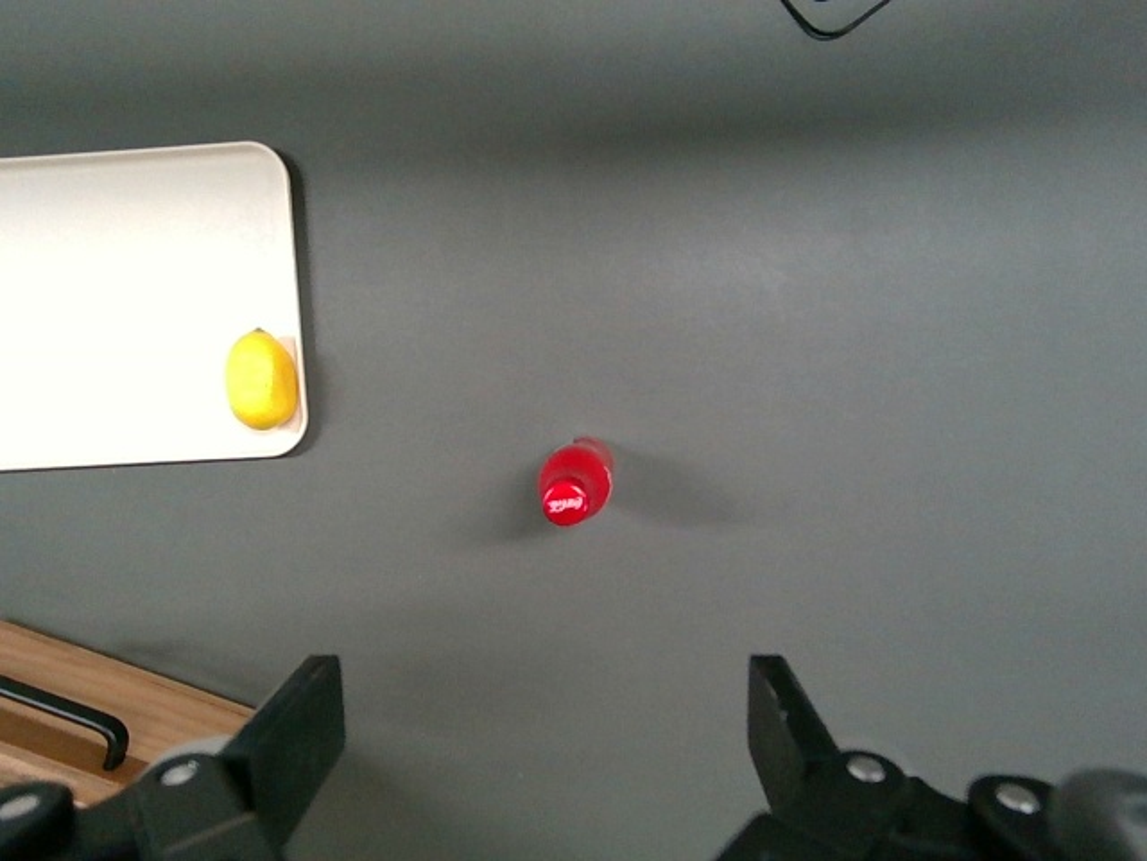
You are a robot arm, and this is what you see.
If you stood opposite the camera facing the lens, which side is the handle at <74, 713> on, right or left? right
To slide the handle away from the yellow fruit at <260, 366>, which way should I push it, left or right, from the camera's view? left
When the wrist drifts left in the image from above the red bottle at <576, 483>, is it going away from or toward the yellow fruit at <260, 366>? toward
